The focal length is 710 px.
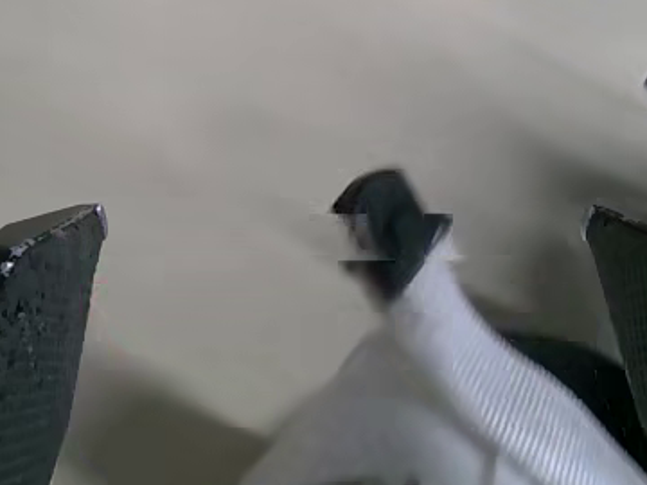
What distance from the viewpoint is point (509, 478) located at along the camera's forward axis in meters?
0.10

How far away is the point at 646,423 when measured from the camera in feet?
0.31

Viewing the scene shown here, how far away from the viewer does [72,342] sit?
8.9cm

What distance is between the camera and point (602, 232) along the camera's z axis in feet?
0.33

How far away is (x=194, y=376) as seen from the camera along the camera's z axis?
0.486 ft

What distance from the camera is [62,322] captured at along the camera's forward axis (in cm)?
8.5

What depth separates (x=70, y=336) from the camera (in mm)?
88

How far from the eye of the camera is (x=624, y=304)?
0.10 m

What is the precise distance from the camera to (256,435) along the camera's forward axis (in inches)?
5.88
